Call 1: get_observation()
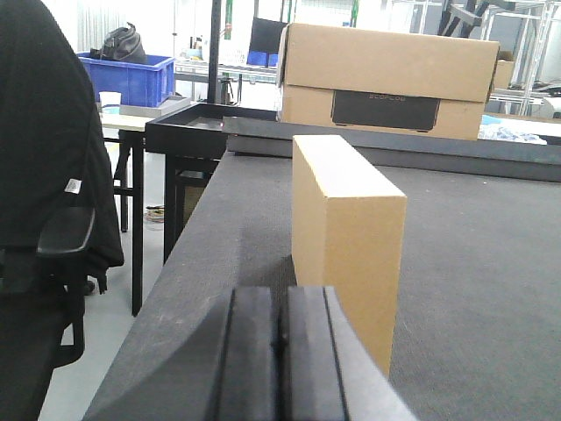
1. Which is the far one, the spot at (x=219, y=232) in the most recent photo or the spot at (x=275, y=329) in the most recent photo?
The spot at (x=219, y=232) in the most recent photo
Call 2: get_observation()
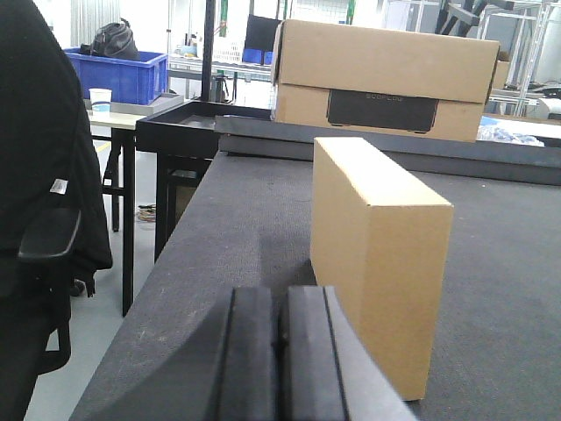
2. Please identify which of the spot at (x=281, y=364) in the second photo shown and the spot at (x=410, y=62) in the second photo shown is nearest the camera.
The spot at (x=281, y=364) in the second photo shown
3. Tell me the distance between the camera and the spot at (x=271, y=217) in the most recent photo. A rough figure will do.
Around 64 cm
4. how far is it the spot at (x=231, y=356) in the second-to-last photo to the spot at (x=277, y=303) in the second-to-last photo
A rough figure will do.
Around 35 cm
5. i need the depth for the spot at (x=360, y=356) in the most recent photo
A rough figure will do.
Around 8 cm
